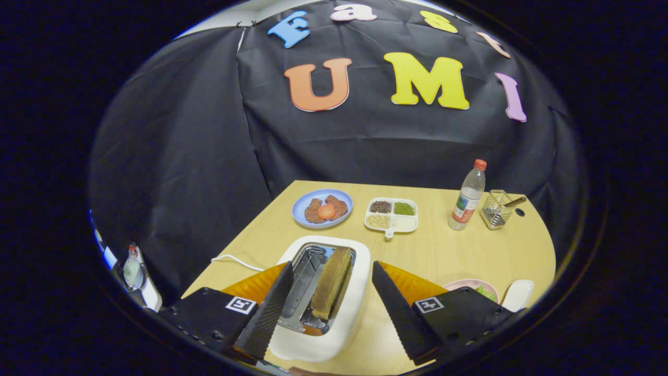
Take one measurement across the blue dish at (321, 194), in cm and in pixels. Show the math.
Actual size ≈ 20.2 cm
Edges: (292, 208), (352, 208)
Apparent size = 352 - 292 = 60 px
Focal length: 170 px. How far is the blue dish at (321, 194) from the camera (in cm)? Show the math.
Depth = focal length * actual size / apparent size = 170 * 20.2 / 60 = 57.2 cm
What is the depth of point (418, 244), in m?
0.379
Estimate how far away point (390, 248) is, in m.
0.383
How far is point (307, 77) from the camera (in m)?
0.583
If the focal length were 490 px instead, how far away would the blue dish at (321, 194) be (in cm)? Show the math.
Depth = focal length * actual size / apparent size = 490 * 20.2 / 60 = 165.0 cm
